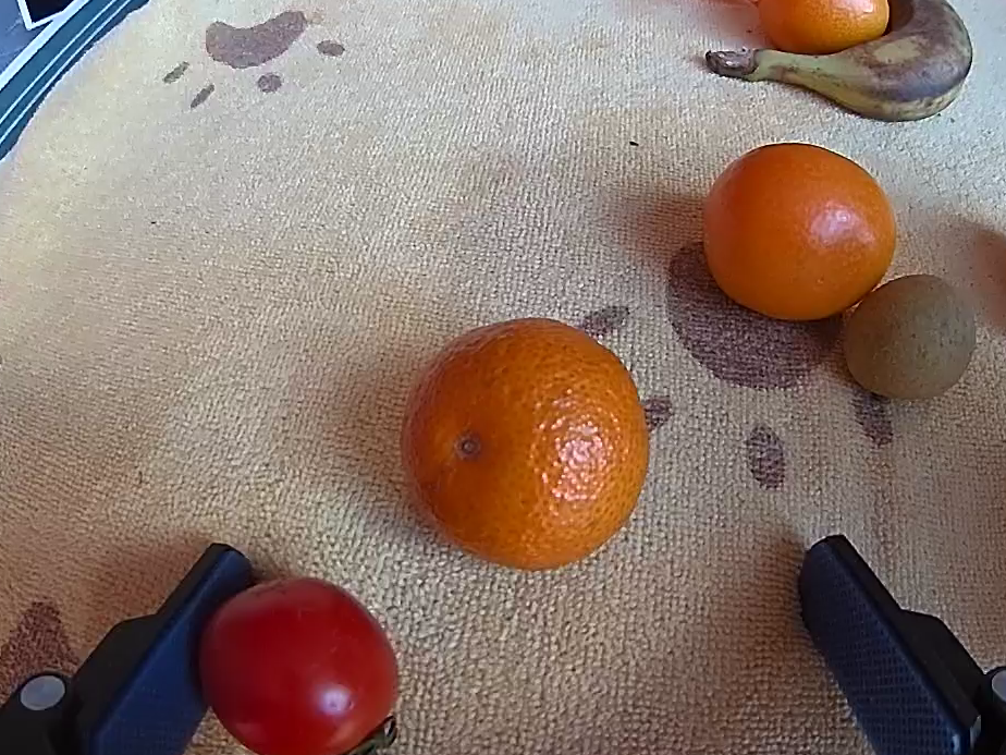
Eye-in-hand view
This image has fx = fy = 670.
- If someone at the camera is told to take the leftmost of the two, which do they pick, the small red tomato at 299,673 or the mandarin at 523,437?
- The small red tomato.
- If this photo were rotated 180 degrees, would the small red tomato at 299,673 end up right of centre?
- Yes.
